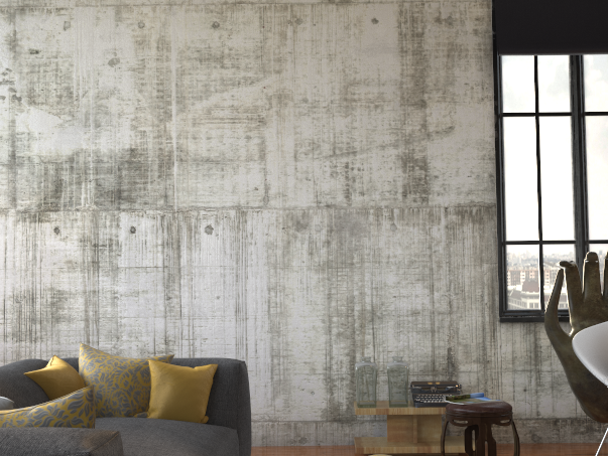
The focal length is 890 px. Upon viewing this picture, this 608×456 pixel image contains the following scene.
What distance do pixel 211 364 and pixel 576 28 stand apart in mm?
4332

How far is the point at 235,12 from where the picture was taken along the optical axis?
23.6ft

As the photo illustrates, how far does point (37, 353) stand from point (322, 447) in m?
2.34

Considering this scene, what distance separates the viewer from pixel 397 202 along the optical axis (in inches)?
277

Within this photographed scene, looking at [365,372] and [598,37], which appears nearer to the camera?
[365,372]

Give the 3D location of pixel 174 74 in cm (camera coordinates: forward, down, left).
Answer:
(718, -122, 103)

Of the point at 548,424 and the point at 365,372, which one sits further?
the point at 548,424

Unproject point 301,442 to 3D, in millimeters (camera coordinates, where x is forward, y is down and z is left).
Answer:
(6923, 1667, 15)

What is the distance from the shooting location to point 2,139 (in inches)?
283

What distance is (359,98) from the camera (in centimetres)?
712

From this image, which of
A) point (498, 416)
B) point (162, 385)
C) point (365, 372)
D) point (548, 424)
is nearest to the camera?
point (162, 385)

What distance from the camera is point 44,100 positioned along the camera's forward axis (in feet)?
23.6

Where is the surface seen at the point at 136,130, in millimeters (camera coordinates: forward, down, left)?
(7152, -777, 1330)

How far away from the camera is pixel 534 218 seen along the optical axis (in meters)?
7.12

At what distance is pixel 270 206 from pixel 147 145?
110cm

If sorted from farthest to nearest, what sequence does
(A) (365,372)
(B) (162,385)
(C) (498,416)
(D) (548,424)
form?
(D) (548,424)
(A) (365,372)
(C) (498,416)
(B) (162,385)

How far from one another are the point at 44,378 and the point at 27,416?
76.9 inches

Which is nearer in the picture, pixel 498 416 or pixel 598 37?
pixel 498 416

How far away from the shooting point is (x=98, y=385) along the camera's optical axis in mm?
4346

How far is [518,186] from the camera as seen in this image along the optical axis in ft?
23.4

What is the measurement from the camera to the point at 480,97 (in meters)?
7.10

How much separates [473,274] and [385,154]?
117cm

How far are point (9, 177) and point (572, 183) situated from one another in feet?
14.7
